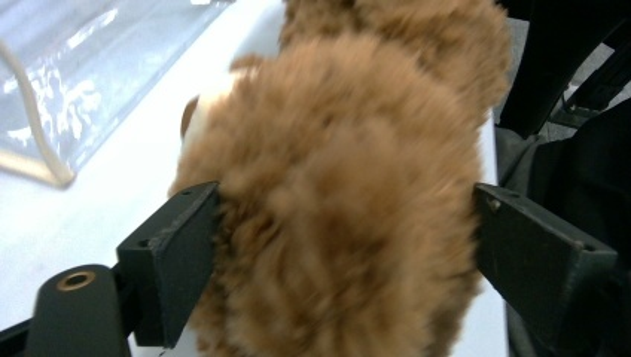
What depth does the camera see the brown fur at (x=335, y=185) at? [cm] 7.9
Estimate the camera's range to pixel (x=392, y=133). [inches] 3.4
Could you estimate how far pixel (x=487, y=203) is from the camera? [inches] 3.4
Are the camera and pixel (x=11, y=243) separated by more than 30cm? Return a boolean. false
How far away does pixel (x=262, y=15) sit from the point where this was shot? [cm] 32.1
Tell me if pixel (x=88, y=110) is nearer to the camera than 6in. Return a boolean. false
